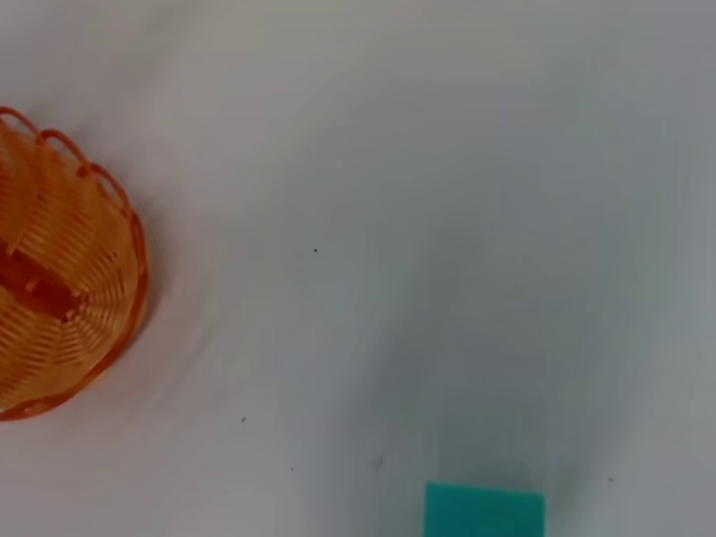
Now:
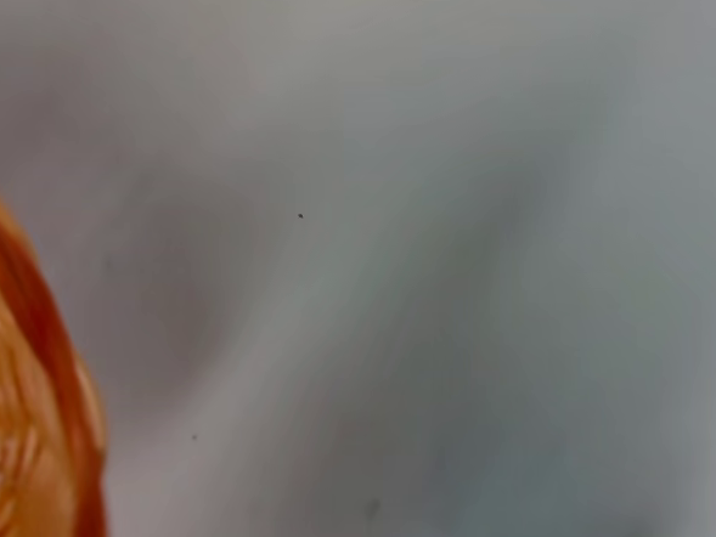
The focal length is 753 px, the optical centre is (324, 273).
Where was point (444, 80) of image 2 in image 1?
[403, 143]
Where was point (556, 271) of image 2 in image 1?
[495, 283]
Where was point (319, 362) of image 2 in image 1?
[319, 362]
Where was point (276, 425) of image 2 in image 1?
[289, 412]
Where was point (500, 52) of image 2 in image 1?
[444, 121]
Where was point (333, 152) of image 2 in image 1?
[322, 201]
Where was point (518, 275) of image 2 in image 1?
[467, 287]
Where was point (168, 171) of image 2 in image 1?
[196, 222]
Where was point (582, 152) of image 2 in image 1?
[510, 193]
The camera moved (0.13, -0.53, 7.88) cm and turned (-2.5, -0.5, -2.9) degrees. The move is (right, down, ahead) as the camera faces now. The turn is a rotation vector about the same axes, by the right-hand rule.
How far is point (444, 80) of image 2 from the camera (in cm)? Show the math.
In image 1: (403, 143)
Lens distortion: small
Corrected for the turn = (403, 143) rotated by (2.5, 0.5, 2.9) degrees = (418, 113)
Parallax in y = 113 - 80 = 33 px
Pixels from centre = 113 - 273 = -160 px
Depth = (focal length * move down - pixels from centre * move ahead) / parallax = (753 * (-0.53) - (-160) * 7.88) / 33 = (-399.09 - (-1260.8)) / 33 = 861.71 / 33 = 26.1 cm
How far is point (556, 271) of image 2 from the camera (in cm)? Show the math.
In image 1: (495, 283)
Lens distortion: small
Corrected for the turn = (495, 283) rotated by (2.5, 0.5, 2.9) degrees = (502, 259)
Parallax in x = 502 - 556 = -54 px
Pixels from centre = 502 - 324 = 178 px
Depth = (focal length * move right - pixels from centre * move ahead) / parallax = (753 * 0.13 - 178 * 7.88) / (-54) = (97.89 - 1402.64) / (-54) = -1304.75 / (-54) = 24.2 cm
